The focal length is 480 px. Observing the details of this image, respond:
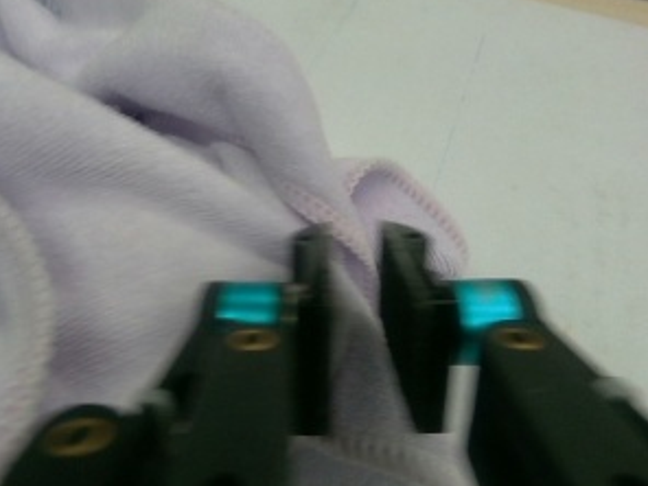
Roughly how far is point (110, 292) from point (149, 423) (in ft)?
0.180

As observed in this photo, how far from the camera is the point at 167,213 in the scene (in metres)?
0.118

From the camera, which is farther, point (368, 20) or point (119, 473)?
point (368, 20)

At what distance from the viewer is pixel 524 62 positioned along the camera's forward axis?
238 mm

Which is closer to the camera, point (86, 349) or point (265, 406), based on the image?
point (265, 406)

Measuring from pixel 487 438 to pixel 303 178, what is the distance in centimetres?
6.7

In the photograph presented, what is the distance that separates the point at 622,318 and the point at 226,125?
14.0cm

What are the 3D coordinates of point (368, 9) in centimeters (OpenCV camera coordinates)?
(2.4, -12.5, 25.7)

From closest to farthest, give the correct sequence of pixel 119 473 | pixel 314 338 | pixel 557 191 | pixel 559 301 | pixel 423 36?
pixel 119 473 < pixel 314 338 < pixel 559 301 < pixel 557 191 < pixel 423 36

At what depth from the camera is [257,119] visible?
0.118 m

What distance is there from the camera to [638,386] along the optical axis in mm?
146

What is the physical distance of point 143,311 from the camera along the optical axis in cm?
10.6

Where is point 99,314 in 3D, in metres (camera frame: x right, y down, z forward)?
(-0.050, 0.016, 0.104)

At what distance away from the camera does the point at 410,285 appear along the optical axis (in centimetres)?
8.2

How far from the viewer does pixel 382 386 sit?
94mm

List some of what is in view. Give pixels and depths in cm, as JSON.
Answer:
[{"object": "cloth", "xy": [62, 204], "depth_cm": 11.2}]

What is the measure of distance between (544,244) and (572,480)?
0.140 metres

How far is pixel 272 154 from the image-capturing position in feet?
0.379
